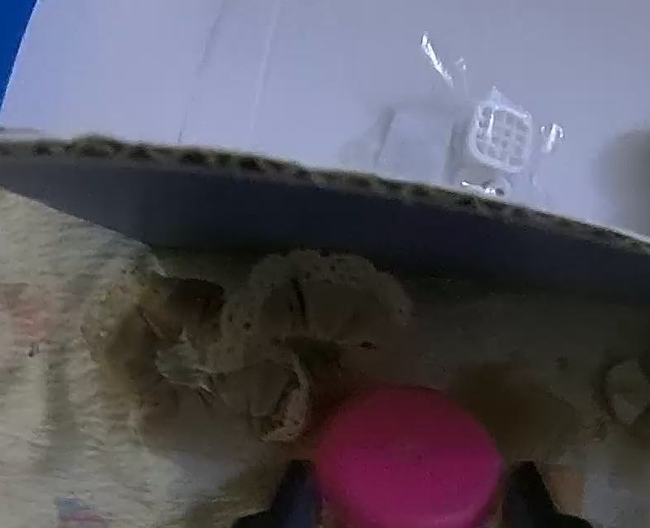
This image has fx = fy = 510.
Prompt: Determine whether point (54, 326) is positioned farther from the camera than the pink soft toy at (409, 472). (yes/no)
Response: yes

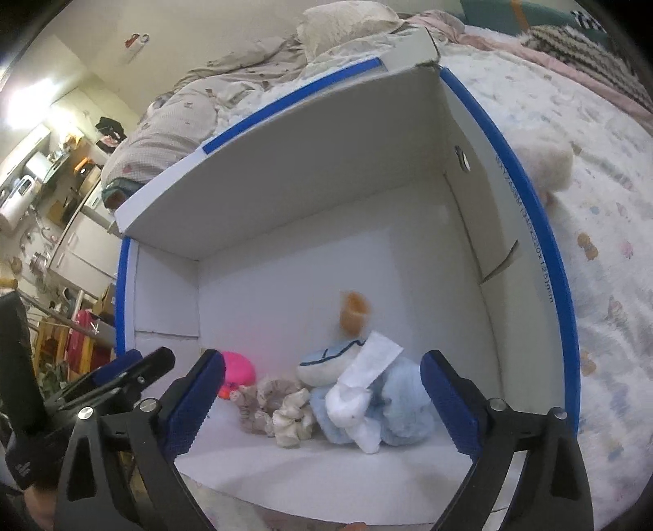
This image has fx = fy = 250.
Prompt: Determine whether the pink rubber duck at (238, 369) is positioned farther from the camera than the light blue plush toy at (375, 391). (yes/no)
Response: yes

